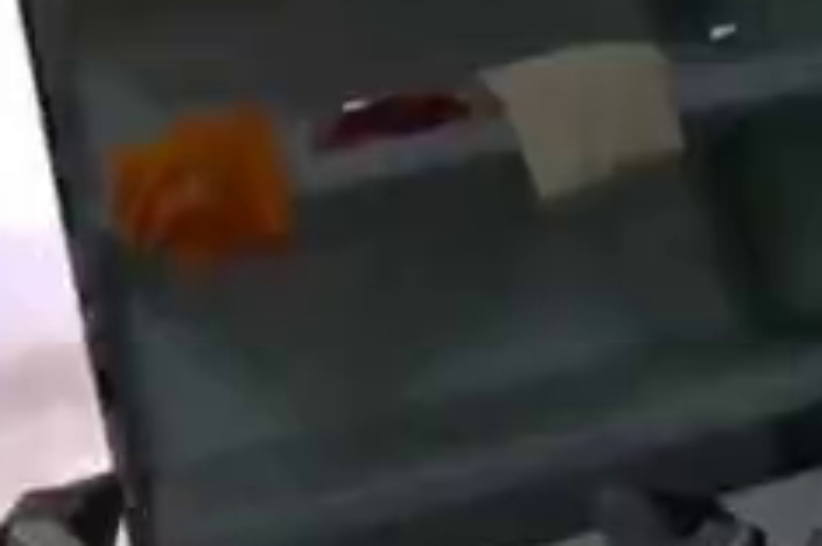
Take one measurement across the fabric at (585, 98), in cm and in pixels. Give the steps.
Real size ≈ 14.9 cm
Opposite edges: (568, 51), (615, 175)
Size in the image = √((615 − 568)² + (175 − 51)²) = 133 px
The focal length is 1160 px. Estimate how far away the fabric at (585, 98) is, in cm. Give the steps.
Depth = focal length × real size / size in the image = 1160 × 14.9 / 133 = 130.0 cm
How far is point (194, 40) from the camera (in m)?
1.624
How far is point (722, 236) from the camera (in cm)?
168.4
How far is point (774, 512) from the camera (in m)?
0.679
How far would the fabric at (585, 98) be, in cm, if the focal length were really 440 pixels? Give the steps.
Depth = focal length × real size / size in the image = 440 × 14.9 / 133 = 49.3 cm
